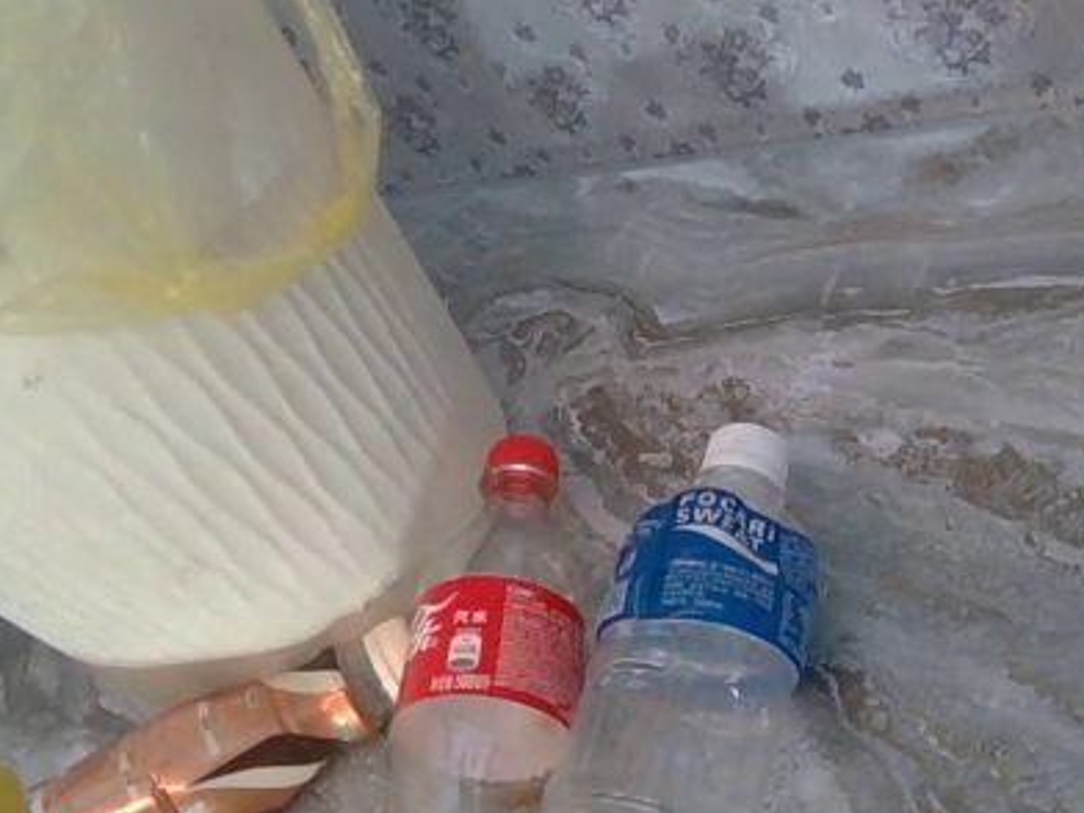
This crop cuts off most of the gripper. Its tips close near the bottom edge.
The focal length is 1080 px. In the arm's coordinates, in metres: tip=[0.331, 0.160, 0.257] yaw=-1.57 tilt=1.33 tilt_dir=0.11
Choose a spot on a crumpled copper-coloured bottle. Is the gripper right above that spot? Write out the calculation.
Crumpled copper-coloured bottle: at (192, 797)
Where the gripper would land: below the image
Gap right in the image: about -0.231 m
Gap up in the image: about 0.154 m
Image right, in the arm's axes = (cos(yaw), sin(yaw)) = (cos(-1.57), sin(-1.57)) = (0.001, -1.000)
Image up, in the arm's axes = (-sin(yaw), cos(yaw)) = (1.000, 0.001)
Move = gap right * image right + gap up * image up = -0.231 * (0.001, -1.000) + 0.154 * (1.000, 0.001) = (0.154, 0.231) m
New position = tip + move = (0.331, 0.160) + (0.154, 0.231) = (0.485, 0.391) m
Length of the move = sqrt(0.154^2 + 0.231^2) = 0.278 m
Lined up (within 0.02 m)? 0.278 >= 0.02, so no
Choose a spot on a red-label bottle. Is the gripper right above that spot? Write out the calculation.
Red-label bottle: at (468, 662)
Where the gripper would land: below the image
Gap right in the image: about -0.111 m
Gap up in the image: about 0.163 m
Image right, in the arm's axes = (cos(yaw), sin(yaw)) = (cos(-1.57), sin(-1.57)) = (0.001, -1.000)
Image up, in the arm's axes = (-sin(yaw), cos(yaw)) = (1.000, 0.001)
Move = gap right * image right + gap up * image up = -0.111 * (0.001, -1.000) + 0.163 * (1.000, 0.001) = (0.163, 0.111) m
New position = tip + move = (0.331, 0.160) + (0.163, 0.111) = (0.494, 0.271) m
Length of the move = sqrt(0.163^2 + 0.111^2) = 0.197 m
Lined up (within 0.02 m)? 0.197 >= 0.02, so no
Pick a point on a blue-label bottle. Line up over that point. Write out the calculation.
Blue-label bottle: at (701, 590)
Where the gripper would land: below the image
Gap right in the image: about -0.032 m
Gap up in the image: about 0.164 m
Image right, in the arm's axes = (cos(yaw), sin(yaw)) = (cos(-1.57), sin(-1.57)) = (0.001, -1.000)
Image up, in the arm's axes = (-sin(yaw), cos(yaw)) = (1.000, 0.001)
Move = gap right * image right + gap up * image up = -0.032 * (0.001, -1.000) + 0.164 * (1.000, 0.001) = (0.164, 0.032) m
New position = tip + move = (0.331, 0.160) + (0.164, 0.032) = (0.495, 0.192) m
Length of the move = sqrt(0.164^2 + 0.032^2) = 0.167 m
Lined up to begin with (within 0.02 m)? 0.167 >= 0.02, so no
